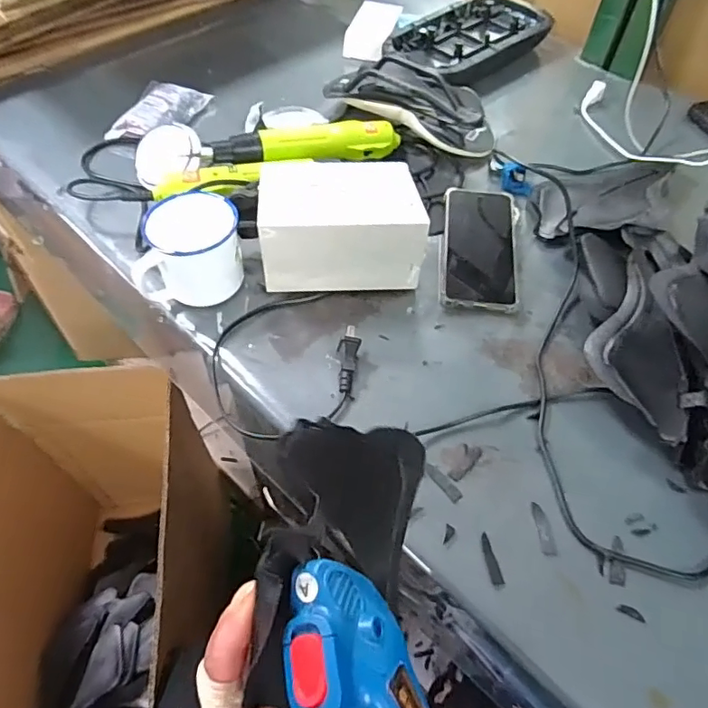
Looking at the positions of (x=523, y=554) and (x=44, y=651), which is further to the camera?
(x=44, y=651)

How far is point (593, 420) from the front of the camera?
483mm

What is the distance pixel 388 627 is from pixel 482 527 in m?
0.235

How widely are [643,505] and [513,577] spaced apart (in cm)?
12.9

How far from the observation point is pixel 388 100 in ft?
2.335

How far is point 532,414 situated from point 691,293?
0.551ft

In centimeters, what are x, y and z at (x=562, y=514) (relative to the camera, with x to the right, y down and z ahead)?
(16.8, 12.8, 43.7)

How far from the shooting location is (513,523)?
0.433 m

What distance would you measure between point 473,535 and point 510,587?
4.4cm

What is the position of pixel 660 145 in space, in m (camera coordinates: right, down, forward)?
(0.443, -0.302, 0.785)

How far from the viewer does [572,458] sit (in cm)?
45.9

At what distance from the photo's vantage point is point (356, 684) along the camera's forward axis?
0.188 metres

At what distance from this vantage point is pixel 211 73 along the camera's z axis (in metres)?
0.826

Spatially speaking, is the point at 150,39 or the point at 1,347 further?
the point at 1,347

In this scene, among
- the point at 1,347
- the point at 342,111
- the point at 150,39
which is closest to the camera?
the point at 342,111

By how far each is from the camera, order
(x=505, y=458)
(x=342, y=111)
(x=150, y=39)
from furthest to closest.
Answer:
1. (x=150, y=39)
2. (x=342, y=111)
3. (x=505, y=458)

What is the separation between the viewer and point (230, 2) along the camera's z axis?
935 millimetres

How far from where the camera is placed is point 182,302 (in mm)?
544

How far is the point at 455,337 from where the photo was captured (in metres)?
0.542

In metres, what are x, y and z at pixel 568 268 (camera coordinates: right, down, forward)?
(0.236, -0.095, 0.598)

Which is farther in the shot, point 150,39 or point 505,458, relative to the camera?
point 150,39

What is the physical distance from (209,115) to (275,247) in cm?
36.5

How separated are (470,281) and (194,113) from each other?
461 mm
